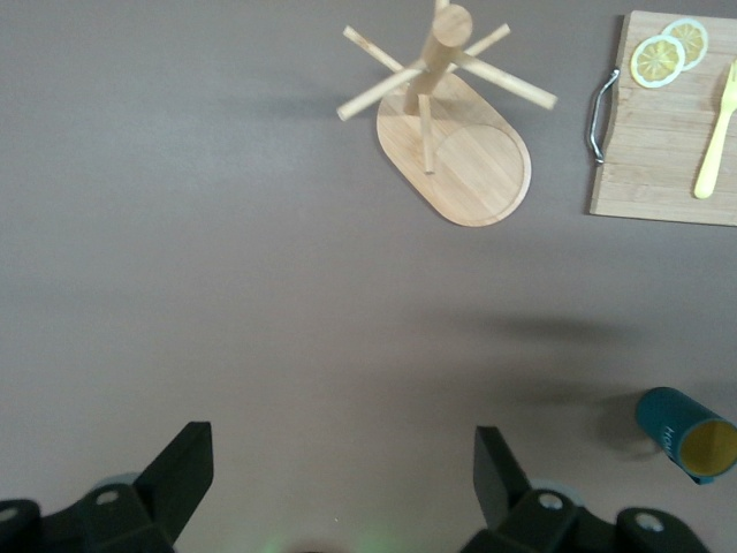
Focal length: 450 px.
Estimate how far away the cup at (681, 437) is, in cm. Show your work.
Actual span ≈ 7.7 cm
Opposite edges: (667, 454), (707, 409)
Span in pixels = sqrt((707 - 667)^2 + (454 - 409)^2) = 60 px
Depth = focal length * actual span / span in pixels = 450 * 7.7 / 60 = 57.8 cm
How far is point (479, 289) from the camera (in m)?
0.608
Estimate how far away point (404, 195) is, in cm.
58.1
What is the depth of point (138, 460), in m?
0.661
